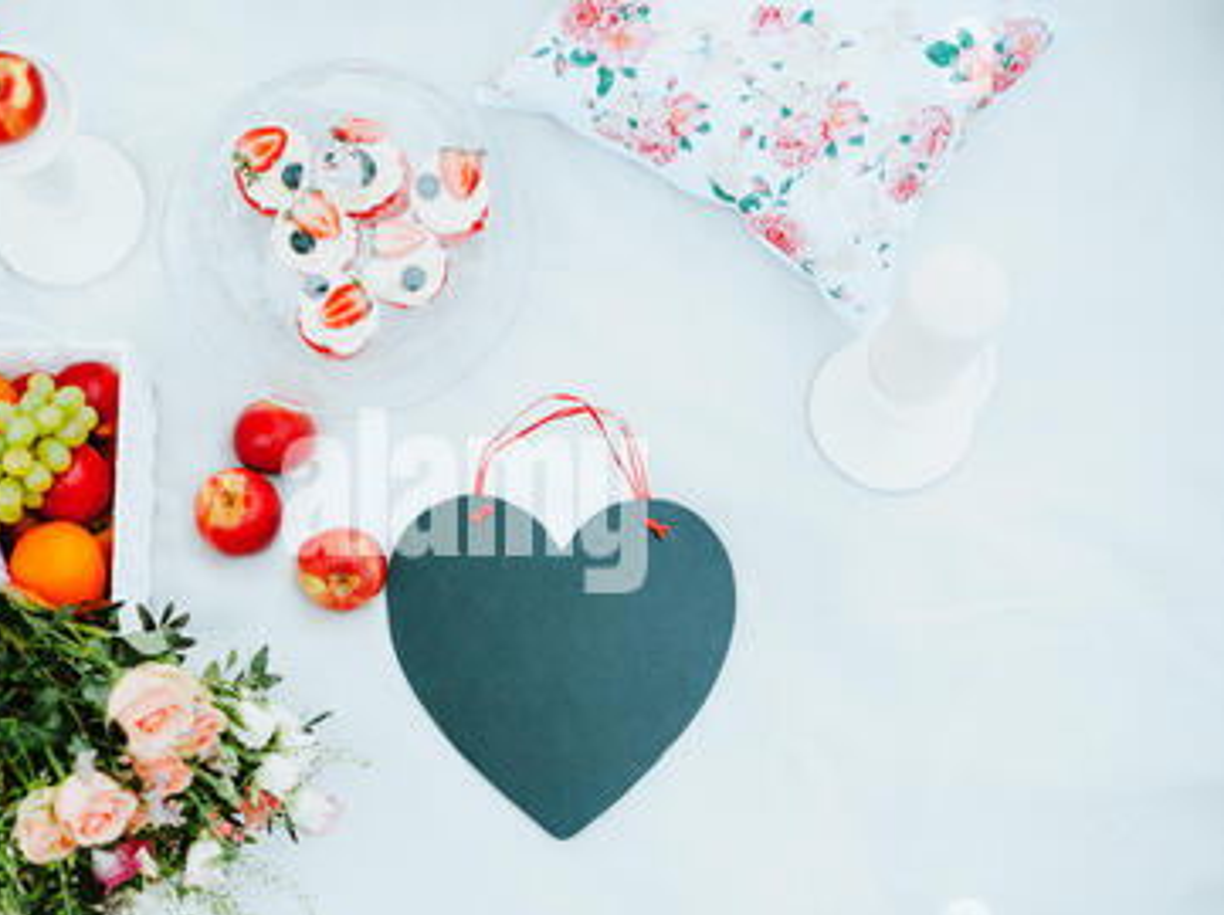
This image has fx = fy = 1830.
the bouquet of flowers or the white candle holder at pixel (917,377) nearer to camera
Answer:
The bouquet of flowers.
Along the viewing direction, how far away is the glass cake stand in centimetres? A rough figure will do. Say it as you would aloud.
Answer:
One hundred fifty-seven centimetres.
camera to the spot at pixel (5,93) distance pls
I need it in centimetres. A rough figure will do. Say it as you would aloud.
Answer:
One hundred forty-four centimetres.
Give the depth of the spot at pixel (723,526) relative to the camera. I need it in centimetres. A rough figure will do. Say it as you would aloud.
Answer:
One hundred fifty-nine centimetres.
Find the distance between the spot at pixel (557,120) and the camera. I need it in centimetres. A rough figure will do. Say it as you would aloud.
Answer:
One hundred sixty-four centimetres.
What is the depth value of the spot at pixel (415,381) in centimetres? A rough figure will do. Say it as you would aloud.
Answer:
One hundred fifty-eight centimetres.
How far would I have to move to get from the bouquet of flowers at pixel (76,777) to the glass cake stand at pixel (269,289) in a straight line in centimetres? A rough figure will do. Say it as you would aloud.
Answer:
Fifty-three centimetres.
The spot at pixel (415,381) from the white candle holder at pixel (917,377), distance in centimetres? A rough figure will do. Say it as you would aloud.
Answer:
Forty-two centimetres.
